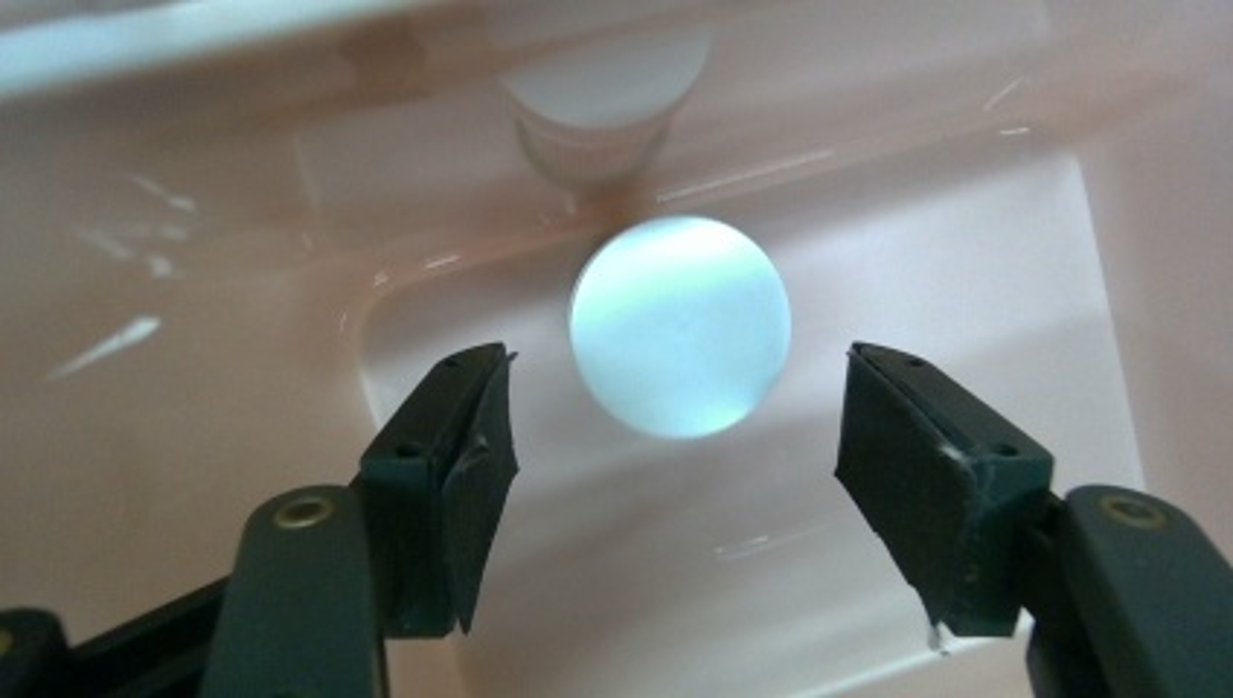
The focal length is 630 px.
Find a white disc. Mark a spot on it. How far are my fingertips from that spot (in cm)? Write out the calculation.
Where the fingertips would meet: at (670, 391), depth ≈ 11.4 cm
White disc: at (679, 324), depth ≈ 11.1 cm
Ahead = object depth - fingertip depth = 11.1 - 11.4 = -0.3 cm
Right of the fingertips ≈ 0.1 cm
Down from the fingertips ≈ -1.2 cm
Total distance = sqrt(ahead^2 + right^2 + down^2) = sqrt((-0.3)^2 + 0.1^2 + (-1.2)^2) = 1.2 cm
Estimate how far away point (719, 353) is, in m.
0.112
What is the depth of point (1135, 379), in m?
0.178
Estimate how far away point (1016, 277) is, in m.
0.175
